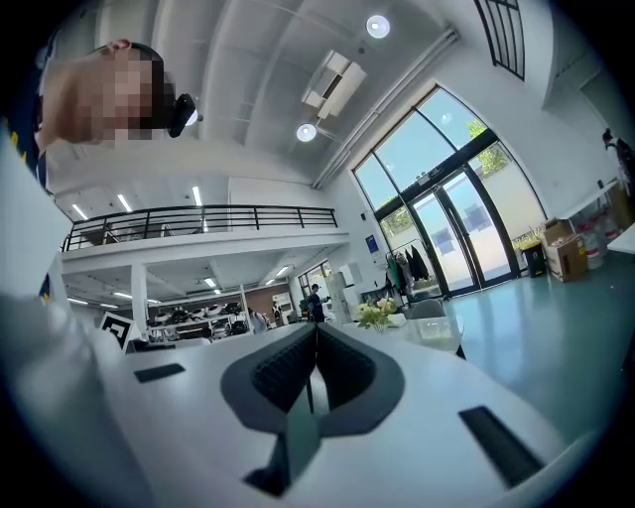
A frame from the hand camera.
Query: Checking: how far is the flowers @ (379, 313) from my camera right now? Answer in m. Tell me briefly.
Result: The distance from the camera to the flowers @ (379, 313) is 0.70 m.
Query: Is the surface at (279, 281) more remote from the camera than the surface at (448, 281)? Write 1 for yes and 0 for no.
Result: 1
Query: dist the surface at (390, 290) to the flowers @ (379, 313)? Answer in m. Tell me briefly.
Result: The real-world distance between the surface at (390, 290) and the flowers @ (379, 313) is approximately 3.55 m.
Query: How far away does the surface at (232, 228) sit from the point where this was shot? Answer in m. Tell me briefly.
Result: The depth of the surface at (232, 228) is 3.53 m.
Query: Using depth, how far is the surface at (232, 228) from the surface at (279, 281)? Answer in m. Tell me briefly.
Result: Going straight from the surface at (232, 228) to the surface at (279, 281) covers 4.67 m.
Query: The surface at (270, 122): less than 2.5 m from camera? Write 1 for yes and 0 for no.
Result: 0
